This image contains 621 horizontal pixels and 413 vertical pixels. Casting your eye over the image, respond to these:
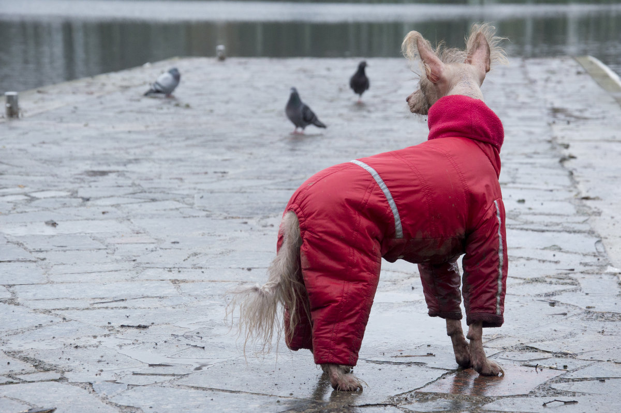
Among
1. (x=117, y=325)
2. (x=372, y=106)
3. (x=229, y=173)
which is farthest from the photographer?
(x=372, y=106)

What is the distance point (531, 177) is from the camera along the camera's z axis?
13.0 metres

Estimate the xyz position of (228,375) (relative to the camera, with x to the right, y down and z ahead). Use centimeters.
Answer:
(-32, 66, 570)

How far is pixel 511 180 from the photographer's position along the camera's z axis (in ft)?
41.9

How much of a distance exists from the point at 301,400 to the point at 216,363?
751 mm

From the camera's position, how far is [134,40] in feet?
192

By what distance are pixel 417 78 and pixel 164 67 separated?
2777 cm

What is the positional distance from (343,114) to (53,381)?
1580 cm

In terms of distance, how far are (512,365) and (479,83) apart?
122cm

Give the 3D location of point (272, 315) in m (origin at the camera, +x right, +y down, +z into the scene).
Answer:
(-0.14, 0.41, 5.42)

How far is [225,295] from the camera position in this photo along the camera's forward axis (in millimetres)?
6684

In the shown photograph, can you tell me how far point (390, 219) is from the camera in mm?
5246

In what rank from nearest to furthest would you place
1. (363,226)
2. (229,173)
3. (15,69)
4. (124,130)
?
(363,226) < (229,173) < (124,130) < (15,69)

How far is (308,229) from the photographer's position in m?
5.21

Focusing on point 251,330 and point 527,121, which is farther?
point 527,121

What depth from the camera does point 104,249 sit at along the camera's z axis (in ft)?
29.4

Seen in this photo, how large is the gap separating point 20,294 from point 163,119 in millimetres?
12448

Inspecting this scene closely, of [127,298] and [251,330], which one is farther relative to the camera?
[127,298]

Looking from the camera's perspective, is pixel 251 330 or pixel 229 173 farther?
pixel 229 173

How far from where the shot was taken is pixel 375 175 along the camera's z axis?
527 cm

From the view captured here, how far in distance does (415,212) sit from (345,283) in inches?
14.5

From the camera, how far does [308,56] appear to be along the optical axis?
145 ft

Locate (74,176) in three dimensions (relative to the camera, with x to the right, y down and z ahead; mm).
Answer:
(-2092, -264, 12961)
